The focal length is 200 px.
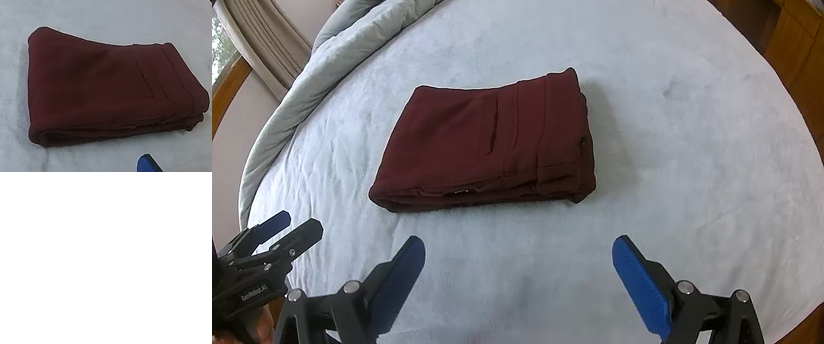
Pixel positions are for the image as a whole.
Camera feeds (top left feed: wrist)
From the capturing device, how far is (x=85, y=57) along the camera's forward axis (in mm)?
322

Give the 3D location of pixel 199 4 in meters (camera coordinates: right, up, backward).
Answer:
(0.470, 0.386, -0.810)

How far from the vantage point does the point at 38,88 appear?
0.27 metres

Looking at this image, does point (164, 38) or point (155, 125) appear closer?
point (155, 125)

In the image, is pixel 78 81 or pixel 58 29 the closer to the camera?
pixel 78 81

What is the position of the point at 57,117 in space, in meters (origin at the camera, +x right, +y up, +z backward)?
(-0.063, -0.041, -0.245)

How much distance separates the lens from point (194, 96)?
1.004ft

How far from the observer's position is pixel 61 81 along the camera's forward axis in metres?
0.28

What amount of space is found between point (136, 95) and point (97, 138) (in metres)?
0.09

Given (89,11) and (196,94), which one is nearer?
(196,94)

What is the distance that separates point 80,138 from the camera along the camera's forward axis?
28.7cm

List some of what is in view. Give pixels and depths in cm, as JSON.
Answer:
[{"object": "maroon pants", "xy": [108, 84], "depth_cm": 30.0}]

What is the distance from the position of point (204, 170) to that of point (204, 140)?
6.4cm

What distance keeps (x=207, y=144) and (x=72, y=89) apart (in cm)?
29.8

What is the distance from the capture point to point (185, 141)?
34.3cm

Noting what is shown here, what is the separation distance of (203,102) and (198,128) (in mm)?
96

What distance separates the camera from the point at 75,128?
0.837 ft

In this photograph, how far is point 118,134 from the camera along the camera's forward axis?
0.29 meters
